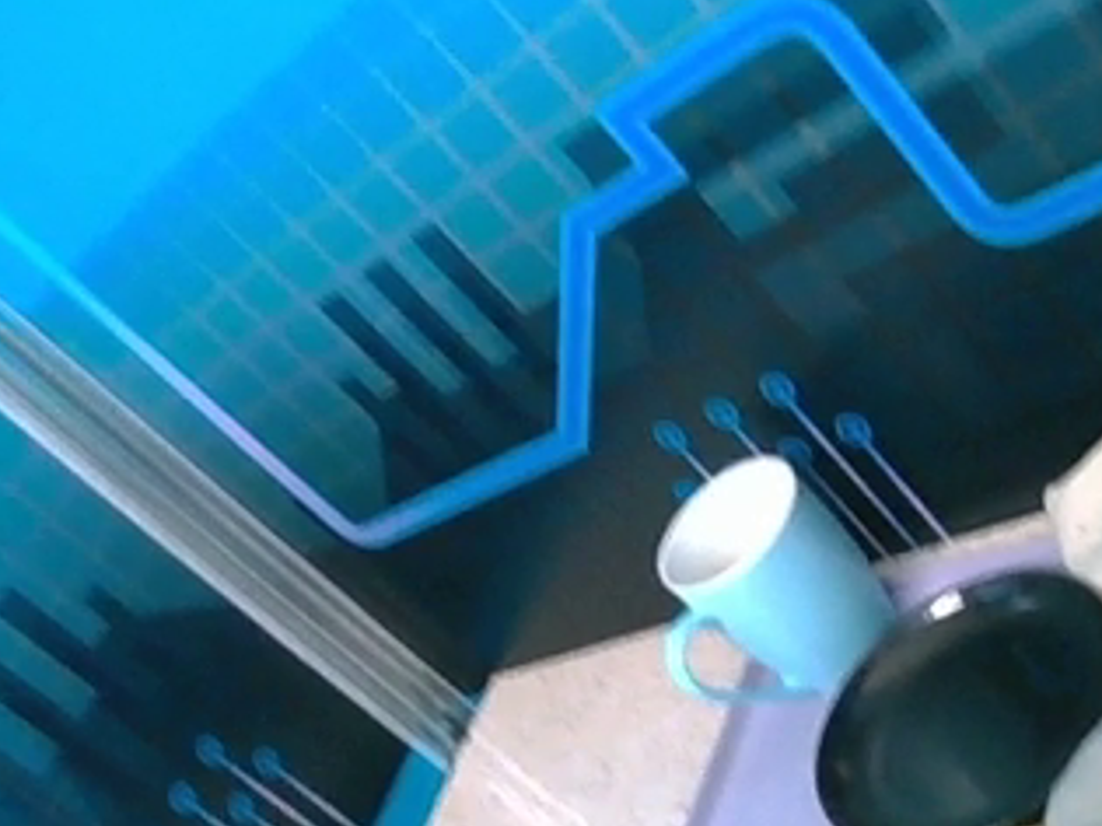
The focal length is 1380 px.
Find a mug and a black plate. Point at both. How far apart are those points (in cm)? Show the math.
Mug: pixel (760, 565), depth ≈ 63.5 cm
Black plate: pixel (984, 687), depth ≈ 59.8 cm
Gap in the image plane ≈ 10.4 cm
Depth gap = 63.5 − 59.8 = 3.7 cm
Total distance = √(gap in the image plane² + depth gap²) = √(10.4² + 3.7²) = 11.0 cm
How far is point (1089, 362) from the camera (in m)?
0.612
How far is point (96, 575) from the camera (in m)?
0.894
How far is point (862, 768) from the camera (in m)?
0.616
